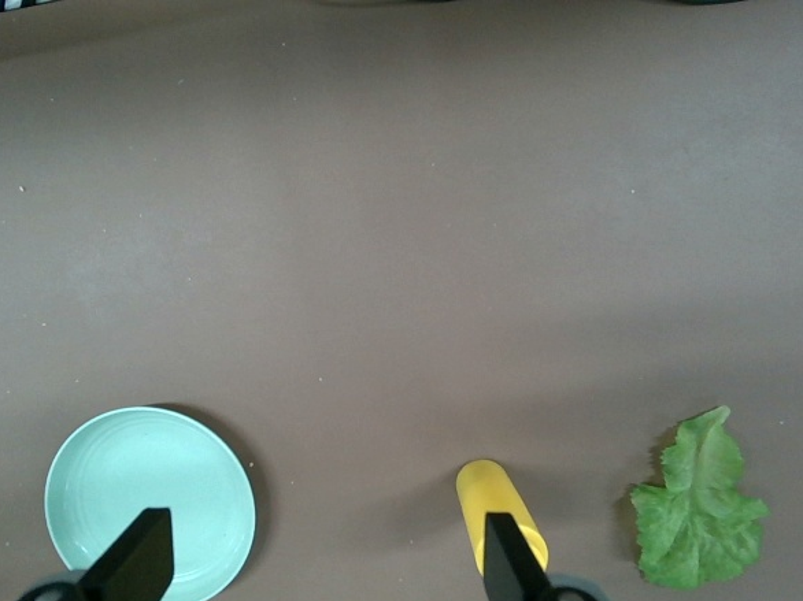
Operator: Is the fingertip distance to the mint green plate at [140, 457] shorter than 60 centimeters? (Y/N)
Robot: Y.
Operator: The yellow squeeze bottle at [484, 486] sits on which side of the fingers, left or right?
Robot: Right.
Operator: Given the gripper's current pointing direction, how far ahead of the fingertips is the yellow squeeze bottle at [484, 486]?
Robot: Approx. 252 millimeters.
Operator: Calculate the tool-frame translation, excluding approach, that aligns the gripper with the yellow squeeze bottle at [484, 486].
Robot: 107 millimeters right, 96 millimeters down.
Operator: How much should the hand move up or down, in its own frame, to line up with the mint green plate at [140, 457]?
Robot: 98 millimeters down.
